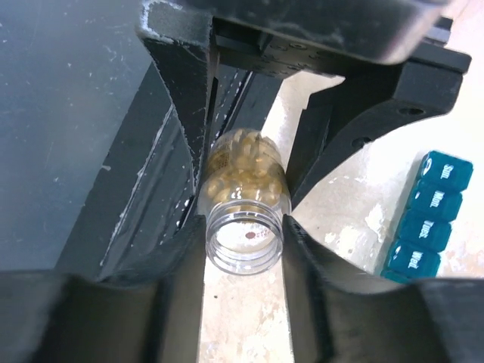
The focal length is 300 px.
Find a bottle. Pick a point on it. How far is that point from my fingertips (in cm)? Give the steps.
Where the fingertips would meet: at (245, 222), depth ≈ 14.9 cm
Bottle: at (244, 200), depth ≈ 13.8 cm
Forward = object depth - fingertip depth = 13.8 - 14.9 = -1.1 cm
Right of the fingertips ≈ 0.0 cm
Down from the fingertips ≈ -1.1 cm
Distance = √(forward² + right² + down²) = √((-1.1)² + 0.0² + (-1.1)²) = 1.6 cm
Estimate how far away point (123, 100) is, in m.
0.34
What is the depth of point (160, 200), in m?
0.32
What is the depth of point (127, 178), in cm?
32.8
